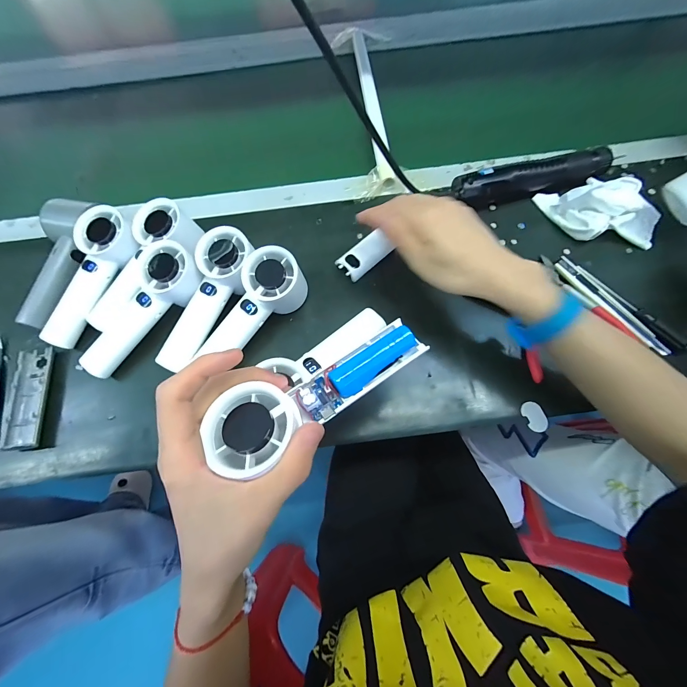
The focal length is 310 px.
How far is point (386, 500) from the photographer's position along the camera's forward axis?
45.6cm

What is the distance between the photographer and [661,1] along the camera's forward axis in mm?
853

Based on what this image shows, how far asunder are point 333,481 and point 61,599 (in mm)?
379

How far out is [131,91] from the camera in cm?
53.8

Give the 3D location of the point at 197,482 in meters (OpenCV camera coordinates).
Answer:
(-0.079, 0.075, 0.166)

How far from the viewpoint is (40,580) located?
39.7 cm

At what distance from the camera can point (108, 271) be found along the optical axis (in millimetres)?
347

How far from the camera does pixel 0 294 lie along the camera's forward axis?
38.1 centimetres

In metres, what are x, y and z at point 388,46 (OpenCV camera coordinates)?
(0.080, -0.530, 0.551)

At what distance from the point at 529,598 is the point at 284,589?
637mm

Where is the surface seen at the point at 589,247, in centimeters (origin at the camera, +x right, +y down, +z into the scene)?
(29.4, -11.6, 37.0)

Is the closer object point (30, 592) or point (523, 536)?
point (30, 592)

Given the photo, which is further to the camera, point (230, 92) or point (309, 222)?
point (230, 92)

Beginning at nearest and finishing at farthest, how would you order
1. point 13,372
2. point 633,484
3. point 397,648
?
point 397,648, point 13,372, point 633,484

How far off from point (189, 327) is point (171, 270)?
0.199 feet

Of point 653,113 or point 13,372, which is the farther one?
point 653,113

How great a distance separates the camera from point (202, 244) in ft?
1.062

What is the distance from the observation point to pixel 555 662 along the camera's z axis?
0.199 metres

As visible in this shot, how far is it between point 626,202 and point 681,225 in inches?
2.61

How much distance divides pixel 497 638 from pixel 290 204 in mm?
485

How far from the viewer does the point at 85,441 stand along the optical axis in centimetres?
32.0

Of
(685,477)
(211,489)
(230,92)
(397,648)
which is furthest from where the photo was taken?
(230,92)

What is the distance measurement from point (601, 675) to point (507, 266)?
271 mm
